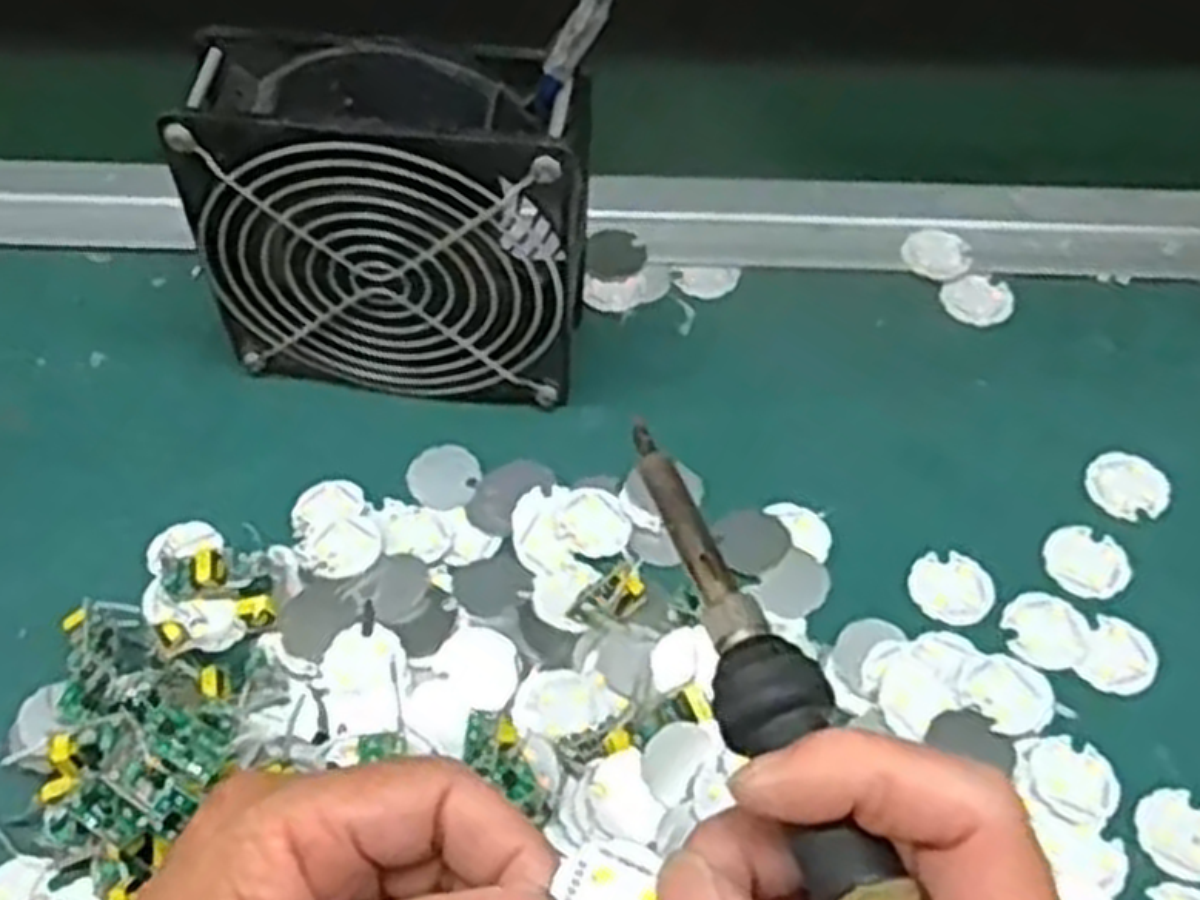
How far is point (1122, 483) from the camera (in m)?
0.387
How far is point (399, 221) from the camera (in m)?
0.368
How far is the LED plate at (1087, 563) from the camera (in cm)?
37.5
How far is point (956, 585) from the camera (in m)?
0.372
